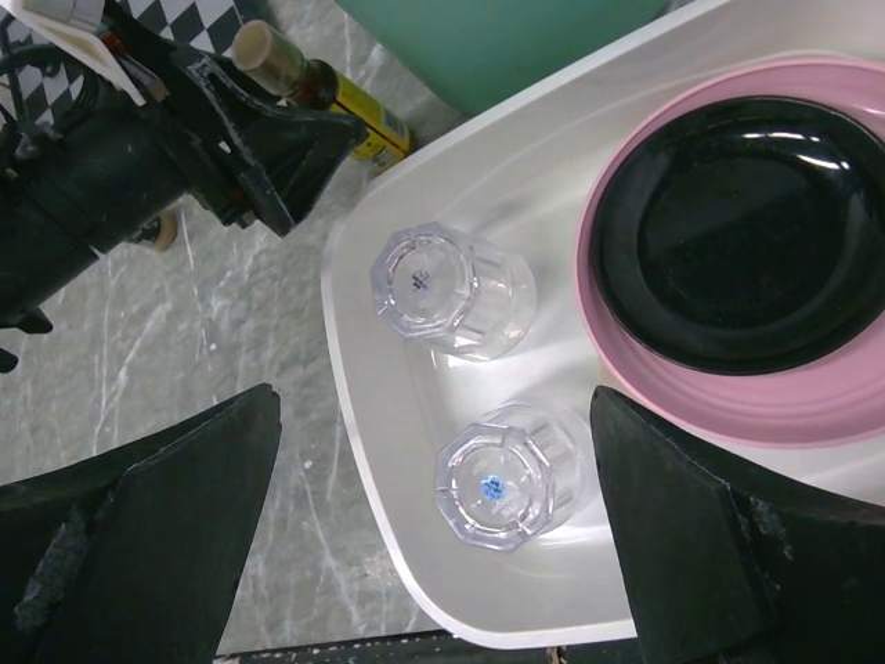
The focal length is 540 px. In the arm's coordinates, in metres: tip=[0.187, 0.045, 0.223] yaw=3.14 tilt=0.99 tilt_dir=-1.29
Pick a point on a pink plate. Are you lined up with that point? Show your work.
Pink plate: pixel (721, 401)
Spot straight below the gripper: (585, 376)
Gap right in the picture ≈ 0.077 m
Gap up in the picture ≈ -0.012 m
Picture right, in the arm's axes = (cos(yaw), sin(yaw)) = (cos(3.14), sin(3.14)) = (-1.000, 0.002)
Picture up, in the arm's axes = (-sin(yaw), cos(yaw)) = (-0.002, -1.000)
Move = gap right × picture right + gap up × picture up = 0.077 × (-1.000, 0.002) + (-0.012) × (-0.002, -1.000) = (-0.077, 0.012) m
Goal = tip + move = (0.187, 0.045) + (-0.077, 0.012) = (0.110, 0.057) m
Distance to move = √((-0.077)² + 0.012²) = 0.078 m
Lined up (within 0.02 m)? 0.078 ≥ 0.02, so no
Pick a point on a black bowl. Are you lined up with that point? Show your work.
Black bowl: pixel (746, 235)
Spot straight below the gripper: (585, 376)
Gap right in the picture ≈ 0.092 m
Gap up in the picture ≈ 0.077 m
Picture right, in the arm's axes = (cos(yaw), sin(yaw)) = (cos(3.14), sin(3.14)) = (-1.000, 0.002)
Picture up, in the arm's axes = (-sin(yaw), cos(yaw)) = (-0.002, -1.000)
Move = gap right × picture right + gap up × picture up = 0.092 × (-1.000, 0.002) + 0.077 × (-0.002, -1.000) = (-0.092, -0.077) m
Goal = tip + move = (0.187, 0.045) + (-0.092, -0.077) = (0.095, -0.032) m
Distance to move = √((-0.092)² + (-0.077)²) = 0.120 m
Lined up (within 0.02 m)? 0.120 ≥ 0.02, so no
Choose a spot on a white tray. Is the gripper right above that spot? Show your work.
White tray: pixel (360, 415)
Spot straight below the gripper: (585, 376)
Gap right in the picture ≈ -0.121 m
Gap up in the picture ≈ -0.023 m
Picture right, in the arm's axes = (cos(yaw), sin(yaw)) = (cos(3.14), sin(3.14)) = (-1.000, 0.002)
Picture up, in the arm's axes = (-sin(yaw), cos(yaw)) = (-0.002, -1.000)
Move = gap right × picture right + gap up × picture up = -0.121 × (-1.000, 0.002) + (-0.023) × (-0.002, -1.000) = (0.121, 0.023) m
Goal = tip + move = (0.187, 0.045) + (0.121, 0.023) = (0.308, 0.068) m
Distance to move = √(0.121² + 0.023²) = 0.123 m
Lined up (within 0.02 m)? 0.123 ≥ 0.02, so no
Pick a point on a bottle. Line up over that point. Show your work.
Bottle: pixel (362, 105)
Spot straight below the gripper: (585, 376)
Gap right in the picture ≈ -0.123 m
Gap up in the picture ≈ 0.171 m
Picture right, in the arm's axes = (cos(yaw), sin(yaw)) = (cos(3.14), sin(3.14)) = (-1.000, 0.002)
Picture up, in the arm's axes = (-sin(yaw), cos(yaw)) = (-0.002, -1.000)
Move = gap right × picture right + gap up × picture up = -0.123 × (-1.000, 0.002) + 0.171 × (-0.002, -1.000) = (0.123, -0.171) m
Goal = tip + move = (0.187, 0.045) + (0.123, -0.171) = (0.310, -0.126) m
Distance to move = √(0.123² + (-0.171)²) = 0.211 m
Already lined up (within 0.02 m)? 0.211 ≥ 0.02, so no
